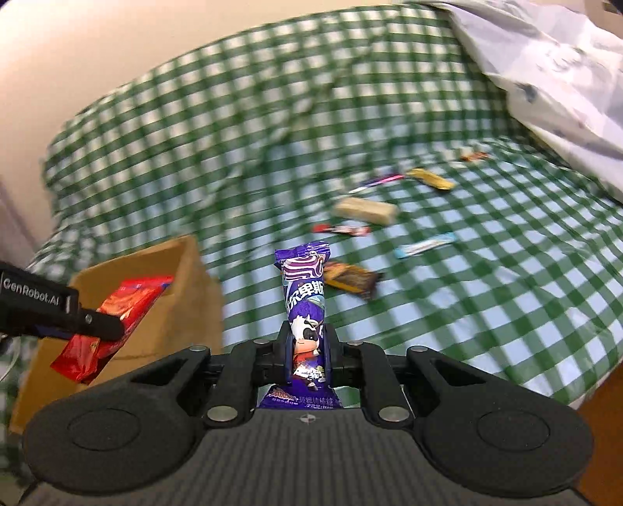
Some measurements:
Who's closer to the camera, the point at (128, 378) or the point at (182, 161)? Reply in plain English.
Of the point at (128, 378) and the point at (182, 161), the one in front from the camera's view is the point at (128, 378).
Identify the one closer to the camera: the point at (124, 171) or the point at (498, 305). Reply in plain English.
Measured from the camera, the closer of the point at (124, 171) and the point at (498, 305) is the point at (498, 305).
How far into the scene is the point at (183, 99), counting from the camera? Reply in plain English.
From where the picture was taken, the point at (183, 99) is about 55.2 centimeters away.
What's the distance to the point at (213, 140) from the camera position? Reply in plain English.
From where the picture was taken, the point at (213, 140) is about 59.5 centimeters away.
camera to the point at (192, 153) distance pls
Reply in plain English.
By my estimate, the point at (192, 153) is 60.0 centimeters from the camera.
